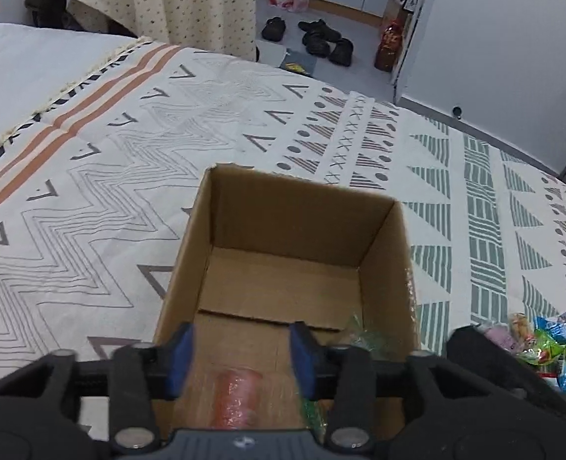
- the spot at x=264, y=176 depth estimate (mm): 276
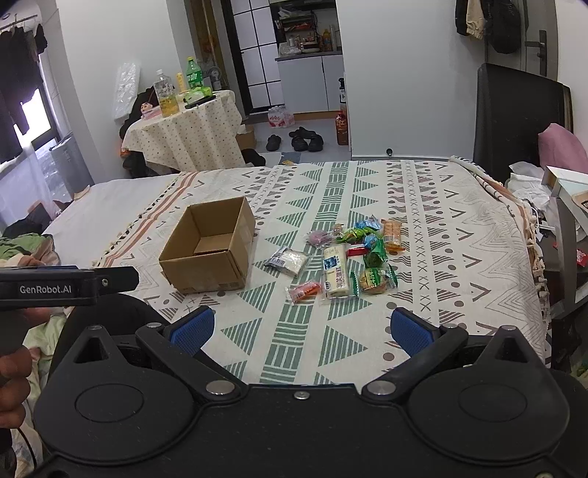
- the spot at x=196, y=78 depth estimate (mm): 1111
